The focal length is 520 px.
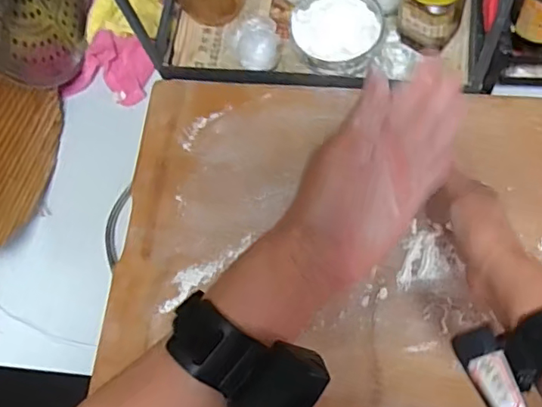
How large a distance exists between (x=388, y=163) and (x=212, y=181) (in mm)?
342

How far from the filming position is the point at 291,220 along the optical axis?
12.14 inches

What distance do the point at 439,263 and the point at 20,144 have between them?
489 mm

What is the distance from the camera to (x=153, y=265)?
1.977ft

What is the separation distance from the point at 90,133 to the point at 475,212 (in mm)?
494

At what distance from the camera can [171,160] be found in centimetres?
65.3

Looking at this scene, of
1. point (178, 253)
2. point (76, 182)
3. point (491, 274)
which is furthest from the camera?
point (76, 182)

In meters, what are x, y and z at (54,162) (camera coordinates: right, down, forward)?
(-0.261, -0.047, 0.693)

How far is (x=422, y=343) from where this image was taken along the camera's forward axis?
1.727 ft

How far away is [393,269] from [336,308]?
0.08m

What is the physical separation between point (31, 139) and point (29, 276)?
15.9 cm

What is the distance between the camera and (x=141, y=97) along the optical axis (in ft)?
2.34

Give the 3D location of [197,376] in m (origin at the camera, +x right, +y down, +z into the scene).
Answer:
(-0.039, 0.098, 0.293)

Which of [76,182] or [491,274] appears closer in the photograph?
[491,274]

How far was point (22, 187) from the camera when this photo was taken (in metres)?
0.63

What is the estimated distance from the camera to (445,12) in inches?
23.65

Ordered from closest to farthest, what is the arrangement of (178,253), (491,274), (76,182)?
1. (491,274)
2. (178,253)
3. (76,182)

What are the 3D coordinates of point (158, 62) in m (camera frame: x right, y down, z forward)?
(-0.134, -0.173, 0.692)

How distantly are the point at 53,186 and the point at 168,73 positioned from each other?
0.20 meters

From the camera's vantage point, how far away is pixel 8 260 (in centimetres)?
66.0

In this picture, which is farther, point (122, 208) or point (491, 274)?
point (122, 208)

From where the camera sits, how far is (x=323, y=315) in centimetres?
55.2
